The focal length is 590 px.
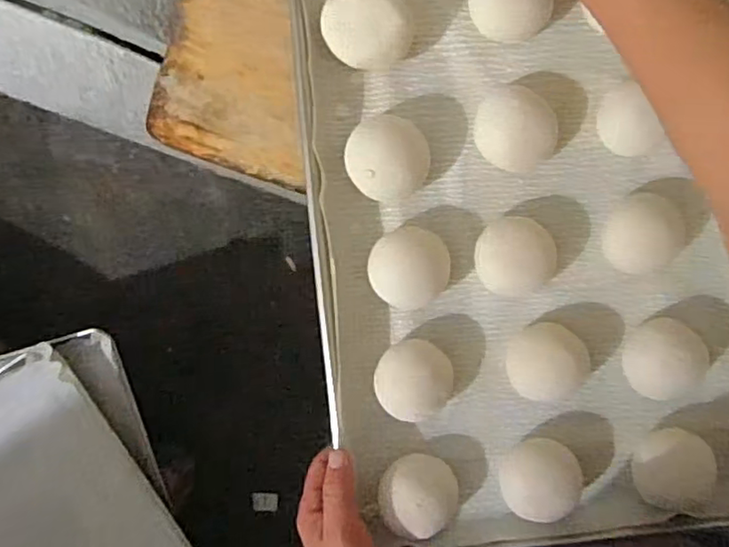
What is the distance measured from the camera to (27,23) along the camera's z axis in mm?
811

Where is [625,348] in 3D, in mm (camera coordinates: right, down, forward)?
(212, 61, 451)

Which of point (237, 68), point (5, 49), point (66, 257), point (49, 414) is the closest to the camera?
point (237, 68)

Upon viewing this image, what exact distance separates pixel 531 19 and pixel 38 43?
2.152 ft

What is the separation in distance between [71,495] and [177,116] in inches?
31.84

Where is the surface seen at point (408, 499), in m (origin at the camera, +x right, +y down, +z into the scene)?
(0.036, 0.168, 0.442)

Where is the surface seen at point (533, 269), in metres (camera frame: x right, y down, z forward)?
(0.133, -0.003, 0.447)

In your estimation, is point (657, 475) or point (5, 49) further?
point (5, 49)

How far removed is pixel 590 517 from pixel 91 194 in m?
1.258

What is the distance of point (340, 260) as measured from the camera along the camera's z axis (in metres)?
0.458

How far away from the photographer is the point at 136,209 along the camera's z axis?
137.3 centimetres

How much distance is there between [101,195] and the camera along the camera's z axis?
138.1cm

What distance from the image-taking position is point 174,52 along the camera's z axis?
1.845 ft

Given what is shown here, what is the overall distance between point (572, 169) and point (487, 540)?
30.6cm

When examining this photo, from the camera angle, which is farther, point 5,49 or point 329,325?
point 5,49

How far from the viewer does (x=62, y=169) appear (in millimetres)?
1414

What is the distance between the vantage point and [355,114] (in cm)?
46.8

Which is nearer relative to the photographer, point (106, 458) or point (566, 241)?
point (566, 241)

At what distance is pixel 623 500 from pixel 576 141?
0.290 meters

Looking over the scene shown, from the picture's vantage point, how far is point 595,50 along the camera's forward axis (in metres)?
0.440

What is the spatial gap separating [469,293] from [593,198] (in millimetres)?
127

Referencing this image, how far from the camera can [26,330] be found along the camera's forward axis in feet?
4.239

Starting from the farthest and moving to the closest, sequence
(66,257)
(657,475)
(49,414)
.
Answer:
(66,257) → (49,414) → (657,475)
